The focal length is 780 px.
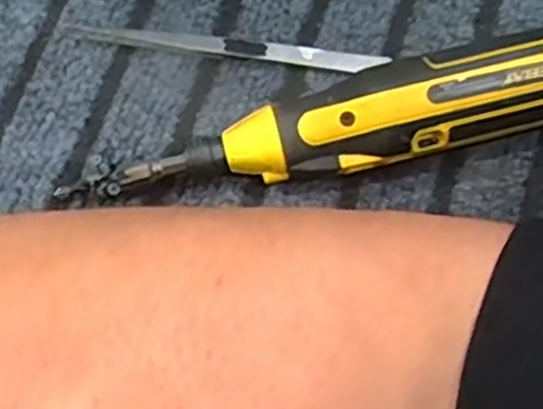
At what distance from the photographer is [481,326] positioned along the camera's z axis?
7.79 inches

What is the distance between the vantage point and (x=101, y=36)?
323 millimetres

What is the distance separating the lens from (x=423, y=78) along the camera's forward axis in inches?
11.07

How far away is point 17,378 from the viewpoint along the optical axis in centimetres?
18.9

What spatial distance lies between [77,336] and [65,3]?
0.186 m

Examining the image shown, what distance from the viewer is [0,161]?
0.308 m

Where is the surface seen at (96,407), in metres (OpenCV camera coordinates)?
(-0.041, 0.048, 0.188)

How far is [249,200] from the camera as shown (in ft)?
0.992

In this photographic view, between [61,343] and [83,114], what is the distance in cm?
14.4

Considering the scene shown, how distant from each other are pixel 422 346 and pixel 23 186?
17.8cm

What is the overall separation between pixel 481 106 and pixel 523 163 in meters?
0.042

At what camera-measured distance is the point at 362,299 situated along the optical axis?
0.192 metres

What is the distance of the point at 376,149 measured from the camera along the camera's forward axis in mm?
287

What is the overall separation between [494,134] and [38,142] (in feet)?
0.583

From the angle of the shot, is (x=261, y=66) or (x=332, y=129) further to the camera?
(x=261, y=66)

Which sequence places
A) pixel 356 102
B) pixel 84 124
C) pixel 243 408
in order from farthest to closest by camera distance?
pixel 84 124, pixel 356 102, pixel 243 408

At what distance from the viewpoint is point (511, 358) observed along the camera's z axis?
194 millimetres

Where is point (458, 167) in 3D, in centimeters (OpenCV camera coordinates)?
(7.5, -1.5, 31.0)

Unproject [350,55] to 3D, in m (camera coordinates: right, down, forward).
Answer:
(0.033, -0.061, 0.319)

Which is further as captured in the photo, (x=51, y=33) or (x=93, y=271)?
(x=51, y=33)

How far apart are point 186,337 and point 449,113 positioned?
140mm

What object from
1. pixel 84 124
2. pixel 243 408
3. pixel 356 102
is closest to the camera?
pixel 243 408
